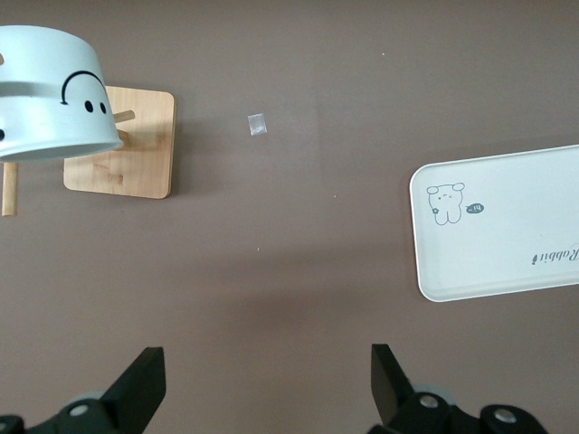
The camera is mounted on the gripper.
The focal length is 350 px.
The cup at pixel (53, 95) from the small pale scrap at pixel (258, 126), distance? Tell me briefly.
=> Looks like 31.0 centimetres.
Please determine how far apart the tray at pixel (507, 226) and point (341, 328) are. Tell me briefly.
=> Roughly 31.1 centimetres.
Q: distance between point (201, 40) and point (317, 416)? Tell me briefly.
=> It comes to 62.9 centimetres.
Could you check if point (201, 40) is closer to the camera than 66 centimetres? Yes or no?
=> yes
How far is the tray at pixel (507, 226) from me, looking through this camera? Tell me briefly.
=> Depth: 55.5 centimetres.
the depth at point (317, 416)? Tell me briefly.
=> 58.7 centimetres or so.
